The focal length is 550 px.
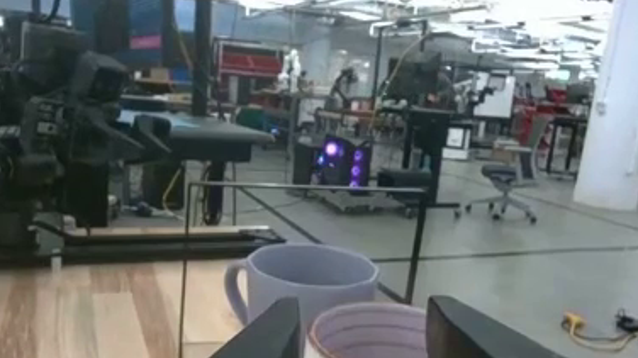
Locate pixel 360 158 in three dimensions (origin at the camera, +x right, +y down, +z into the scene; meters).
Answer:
(0.362, -0.171, 4.878)

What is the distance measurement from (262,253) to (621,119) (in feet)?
18.468

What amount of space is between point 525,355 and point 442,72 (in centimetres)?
509.3

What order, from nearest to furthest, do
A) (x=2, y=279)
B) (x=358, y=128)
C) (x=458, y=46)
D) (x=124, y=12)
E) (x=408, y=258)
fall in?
(x=2, y=279), (x=124, y=12), (x=408, y=258), (x=358, y=128), (x=458, y=46)

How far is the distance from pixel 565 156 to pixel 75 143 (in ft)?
20.848

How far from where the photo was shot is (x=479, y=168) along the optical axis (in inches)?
223.24

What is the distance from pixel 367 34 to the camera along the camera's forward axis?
19.513 feet

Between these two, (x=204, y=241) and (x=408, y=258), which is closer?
(x=204, y=241)

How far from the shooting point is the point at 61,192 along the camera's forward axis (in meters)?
0.735

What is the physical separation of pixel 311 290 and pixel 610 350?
2.797 metres

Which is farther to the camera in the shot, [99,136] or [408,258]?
[408,258]

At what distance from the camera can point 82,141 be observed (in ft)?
1.897

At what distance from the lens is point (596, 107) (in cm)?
532.3

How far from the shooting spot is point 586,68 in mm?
6013

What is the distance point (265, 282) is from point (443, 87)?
4.795 meters

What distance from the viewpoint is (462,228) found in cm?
467.3

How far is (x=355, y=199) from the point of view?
4.949 metres

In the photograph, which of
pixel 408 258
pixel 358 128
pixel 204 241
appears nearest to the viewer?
pixel 204 241

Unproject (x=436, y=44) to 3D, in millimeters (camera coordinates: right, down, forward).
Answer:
(1216, -1374, 5834)

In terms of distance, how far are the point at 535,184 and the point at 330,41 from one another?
2624mm

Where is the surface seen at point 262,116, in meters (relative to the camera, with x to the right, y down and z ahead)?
(-0.576, -0.624, 5.625)

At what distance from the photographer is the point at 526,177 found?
5.486 metres

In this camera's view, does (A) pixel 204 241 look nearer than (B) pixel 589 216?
Yes
